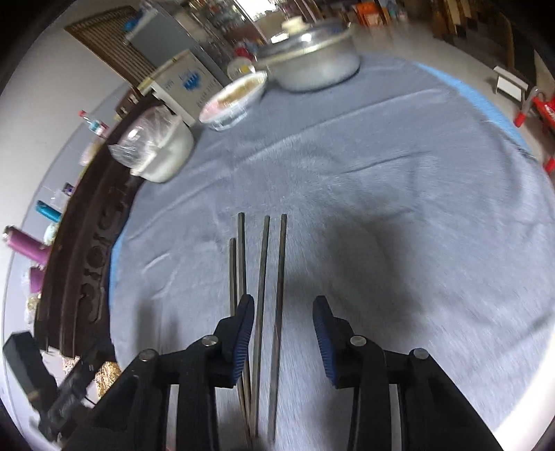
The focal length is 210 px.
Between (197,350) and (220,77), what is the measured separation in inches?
113.31

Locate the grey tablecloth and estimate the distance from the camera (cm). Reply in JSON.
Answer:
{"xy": [382, 194], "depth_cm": 18.9}

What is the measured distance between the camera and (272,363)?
0.177 meters

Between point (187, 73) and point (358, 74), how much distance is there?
6.583ft

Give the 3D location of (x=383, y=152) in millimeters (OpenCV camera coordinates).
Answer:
(115, -104, 204)

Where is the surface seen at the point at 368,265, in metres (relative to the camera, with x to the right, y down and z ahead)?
(0.075, 0.018, 0.172)

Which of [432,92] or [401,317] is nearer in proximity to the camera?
[401,317]

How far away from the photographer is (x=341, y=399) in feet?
0.448

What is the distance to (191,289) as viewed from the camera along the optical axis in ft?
0.859

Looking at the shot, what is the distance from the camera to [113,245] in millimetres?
470

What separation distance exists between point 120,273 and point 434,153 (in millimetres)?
621

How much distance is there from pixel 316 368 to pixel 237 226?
0.613 ft

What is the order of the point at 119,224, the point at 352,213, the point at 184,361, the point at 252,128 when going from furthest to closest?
1. the point at 119,224
2. the point at 252,128
3. the point at 352,213
4. the point at 184,361

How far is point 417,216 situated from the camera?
0.539 feet

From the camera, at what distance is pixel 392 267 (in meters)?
0.161

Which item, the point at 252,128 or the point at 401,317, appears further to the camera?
the point at 252,128

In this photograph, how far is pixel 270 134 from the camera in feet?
1.023

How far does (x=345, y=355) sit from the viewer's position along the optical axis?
7.5 cm
